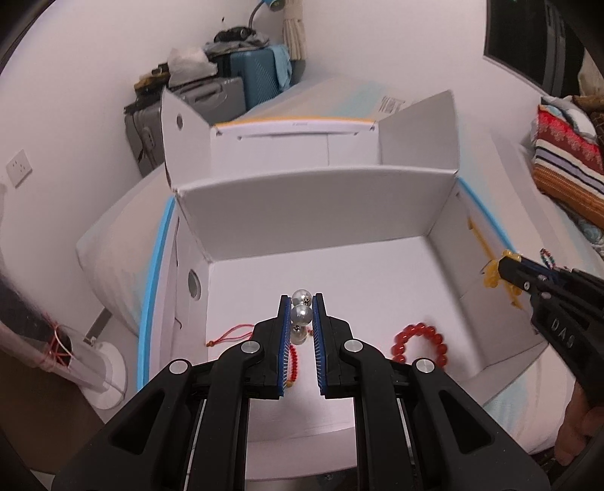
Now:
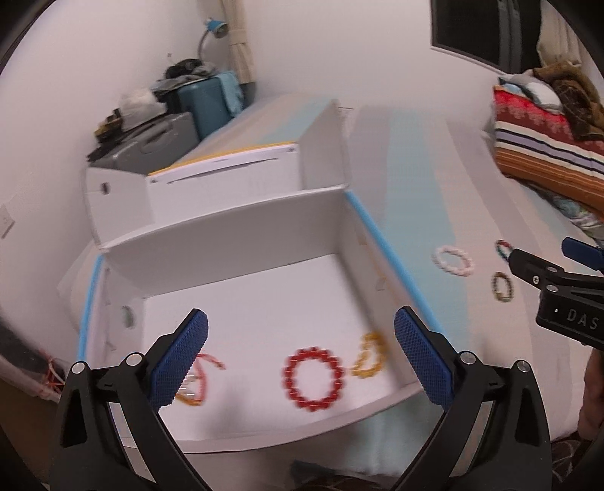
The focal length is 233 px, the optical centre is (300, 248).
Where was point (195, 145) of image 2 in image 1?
[243, 112]
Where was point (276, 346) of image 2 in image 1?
[383, 324]
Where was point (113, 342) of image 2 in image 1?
[180, 317]
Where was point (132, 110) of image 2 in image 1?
[181, 66]
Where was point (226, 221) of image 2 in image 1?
[352, 181]
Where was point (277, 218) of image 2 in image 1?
[398, 188]
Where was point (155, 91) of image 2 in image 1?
[206, 52]
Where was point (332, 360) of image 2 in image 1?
[438, 336]
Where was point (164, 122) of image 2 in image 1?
[214, 84]
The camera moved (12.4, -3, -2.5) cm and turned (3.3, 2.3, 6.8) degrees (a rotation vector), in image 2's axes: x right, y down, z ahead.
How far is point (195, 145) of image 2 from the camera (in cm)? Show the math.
Match in image 1: (243, 112)
Lens distortion: too large to triangulate
Depth by eye ≈ 88.7 cm
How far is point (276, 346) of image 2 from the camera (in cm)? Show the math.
Match in image 1: (383, 324)
Lens distortion: too large to triangulate
Depth by eye ≈ 26.6 cm
